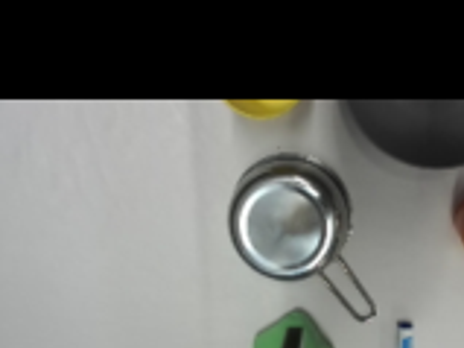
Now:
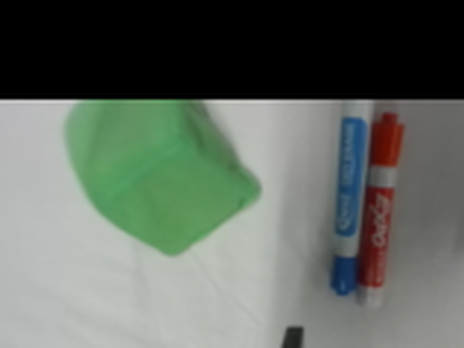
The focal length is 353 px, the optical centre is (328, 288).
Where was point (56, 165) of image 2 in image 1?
out of view
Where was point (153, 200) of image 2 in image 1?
out of view
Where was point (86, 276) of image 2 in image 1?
out of view
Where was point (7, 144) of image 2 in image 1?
out of view
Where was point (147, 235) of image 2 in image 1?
out of view
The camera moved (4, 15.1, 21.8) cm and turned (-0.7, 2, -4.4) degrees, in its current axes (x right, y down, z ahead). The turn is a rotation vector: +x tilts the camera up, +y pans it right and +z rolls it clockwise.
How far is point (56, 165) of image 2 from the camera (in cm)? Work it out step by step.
Match in image 1: out of view, so can't triangulate
Depth ~ 22.4 cm
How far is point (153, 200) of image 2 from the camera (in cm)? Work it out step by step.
Match in image 1: out of view, so can't triangulate
Depth ~ 19.8 cm
